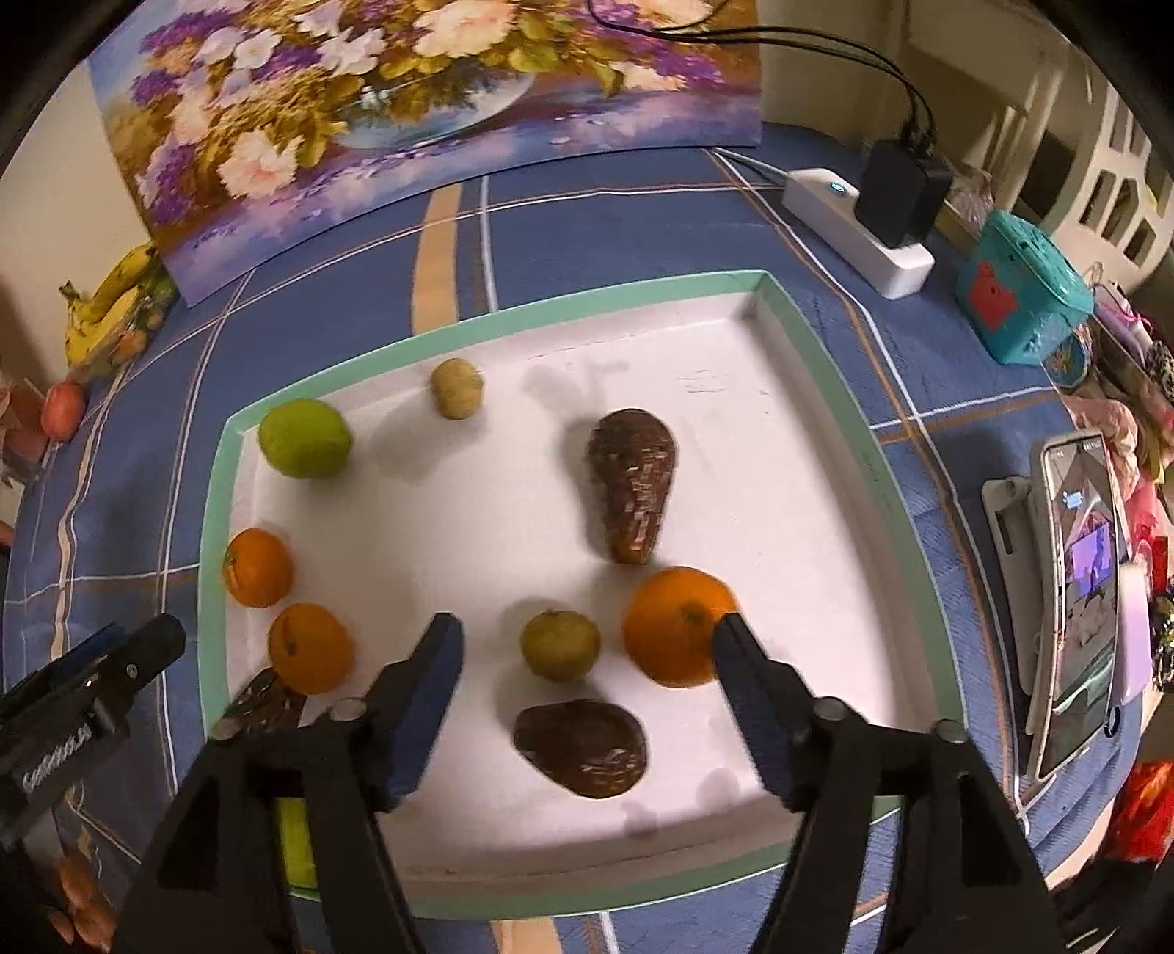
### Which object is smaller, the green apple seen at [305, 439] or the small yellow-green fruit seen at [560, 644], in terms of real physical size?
small yellow-green fruit

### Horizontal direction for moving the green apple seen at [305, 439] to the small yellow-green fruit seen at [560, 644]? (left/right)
right

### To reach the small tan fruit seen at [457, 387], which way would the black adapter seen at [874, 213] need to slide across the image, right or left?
left

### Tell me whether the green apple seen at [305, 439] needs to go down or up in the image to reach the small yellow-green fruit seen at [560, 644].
down

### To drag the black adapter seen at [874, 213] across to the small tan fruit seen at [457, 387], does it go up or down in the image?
down

